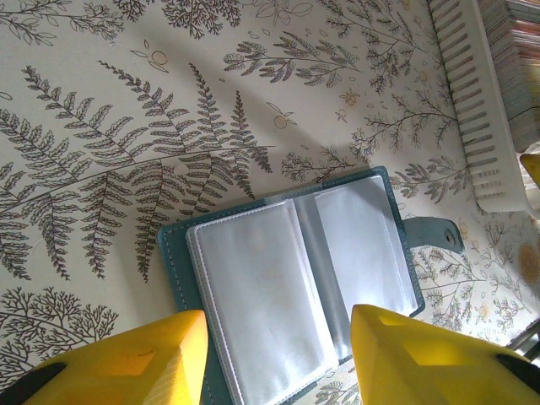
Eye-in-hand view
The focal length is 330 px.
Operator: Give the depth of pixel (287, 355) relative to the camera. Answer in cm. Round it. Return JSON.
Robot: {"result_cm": 16}
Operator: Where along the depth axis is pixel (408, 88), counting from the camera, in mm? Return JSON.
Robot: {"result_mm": 264}
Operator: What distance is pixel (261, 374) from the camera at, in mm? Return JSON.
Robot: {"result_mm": 154}
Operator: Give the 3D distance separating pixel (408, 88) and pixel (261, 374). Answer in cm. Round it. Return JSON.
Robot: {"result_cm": 24}
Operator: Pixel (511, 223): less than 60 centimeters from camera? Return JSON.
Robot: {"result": true}
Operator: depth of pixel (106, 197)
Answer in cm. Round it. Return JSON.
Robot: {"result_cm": 14}
